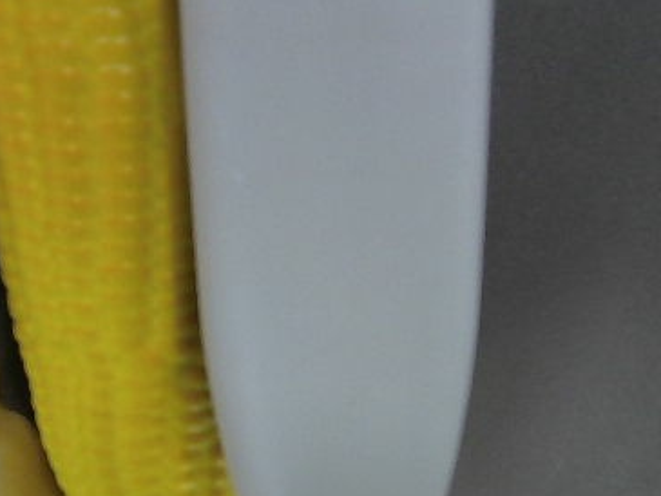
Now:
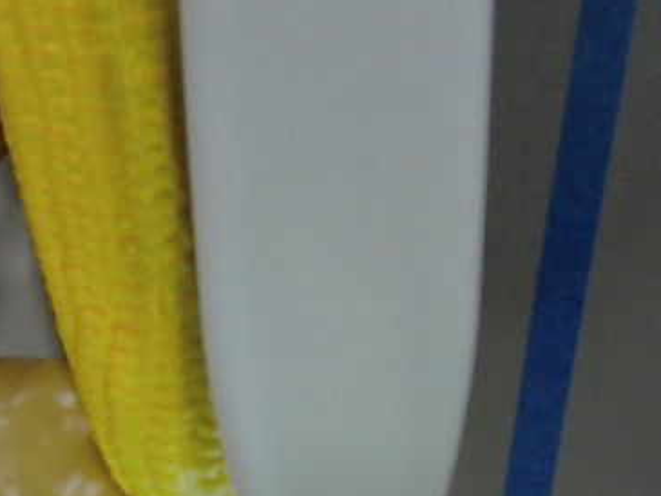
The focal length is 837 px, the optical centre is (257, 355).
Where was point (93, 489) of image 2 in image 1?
moved
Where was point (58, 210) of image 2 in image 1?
moved
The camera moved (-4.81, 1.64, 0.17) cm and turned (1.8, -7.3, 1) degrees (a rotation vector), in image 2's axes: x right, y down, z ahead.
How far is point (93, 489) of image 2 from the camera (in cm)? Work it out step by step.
Match in image 1: it moved, so can't triangulate
Depth: about 16.7 cm
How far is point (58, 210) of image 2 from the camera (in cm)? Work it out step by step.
Match in image 1: it moved, so can't triangulate
Depth: about 13.8 cm
